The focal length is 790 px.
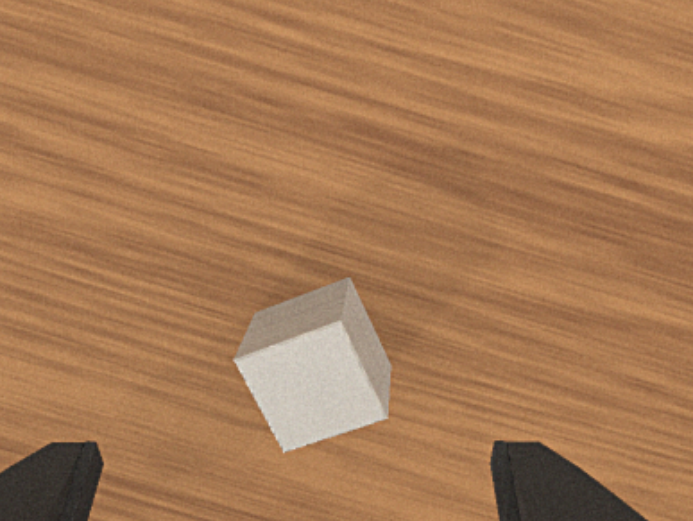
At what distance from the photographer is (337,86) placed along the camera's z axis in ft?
0.626

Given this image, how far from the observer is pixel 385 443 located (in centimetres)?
22.5

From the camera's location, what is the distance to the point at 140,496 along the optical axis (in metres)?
0.239

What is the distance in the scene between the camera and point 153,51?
0.191 metres

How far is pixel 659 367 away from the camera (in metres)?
0.210

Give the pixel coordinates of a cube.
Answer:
[316,366]

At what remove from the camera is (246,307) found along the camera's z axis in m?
0.213

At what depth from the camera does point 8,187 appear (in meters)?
0.207

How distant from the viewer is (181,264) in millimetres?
211
